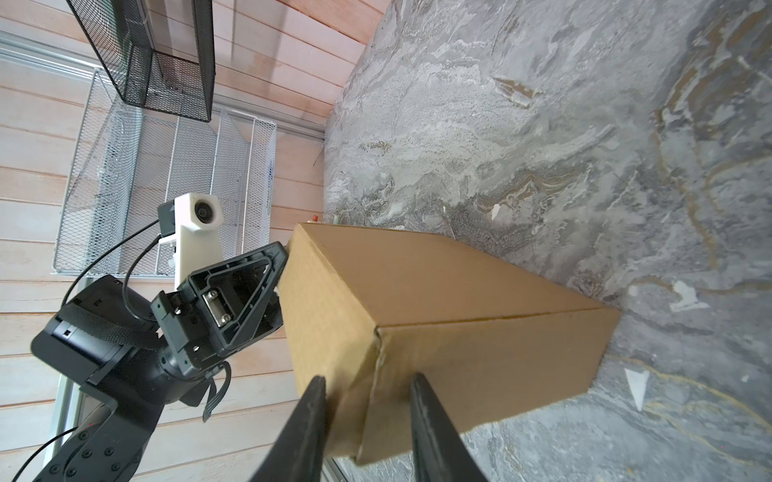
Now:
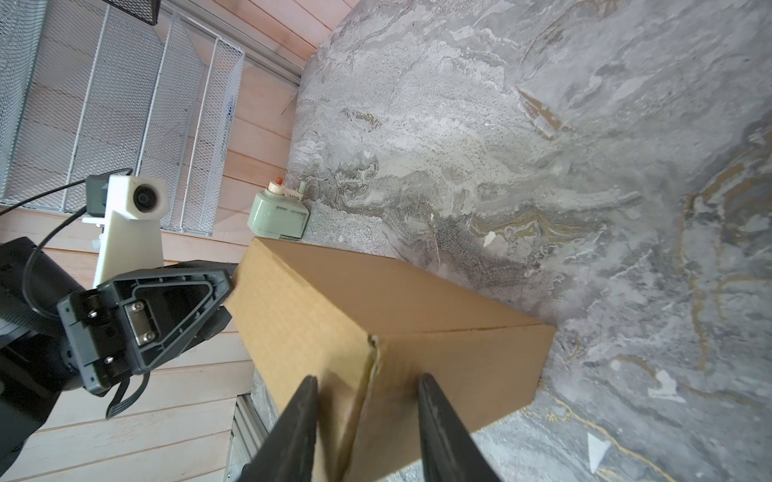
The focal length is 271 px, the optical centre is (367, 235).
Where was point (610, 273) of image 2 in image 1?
[606, 205]
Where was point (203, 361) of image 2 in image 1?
[272, 401]
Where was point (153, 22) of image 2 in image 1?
[208, 120]
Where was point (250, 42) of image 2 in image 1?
[280, 116]
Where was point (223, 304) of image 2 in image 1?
moved
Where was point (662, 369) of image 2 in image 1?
[677, 280]
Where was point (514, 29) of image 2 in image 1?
[479, 32]
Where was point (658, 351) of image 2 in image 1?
[669, 263]
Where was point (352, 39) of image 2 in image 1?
[358, 88]
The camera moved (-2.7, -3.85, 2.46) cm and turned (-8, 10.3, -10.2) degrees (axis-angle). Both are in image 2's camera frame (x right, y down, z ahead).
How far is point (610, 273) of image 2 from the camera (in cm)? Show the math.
In image 1: (606, 205)
Lens distortion: small
Corrected for the turn = (606, 205) rotated by (8, -10.3, 10.2) degrees = (538, 207)
Shift in x = 538 − 610 = -72 px
Pixels from centre = 538 − 367 = 171 px
Depth = (focal length × move right − pixels from centre × move ahead) / shift = (271 × (-2.7) − 171 × 2.46) / (-72) = (-731.7 − 420.66) / (-72) = -1152.36 / (-72) = 16.0 cm
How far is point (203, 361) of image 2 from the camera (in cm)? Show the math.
In image 1: (272, 401)
Lens distortion: small, but non-square pixels can throw off triangulation
Depth ≈ 58.6 cm
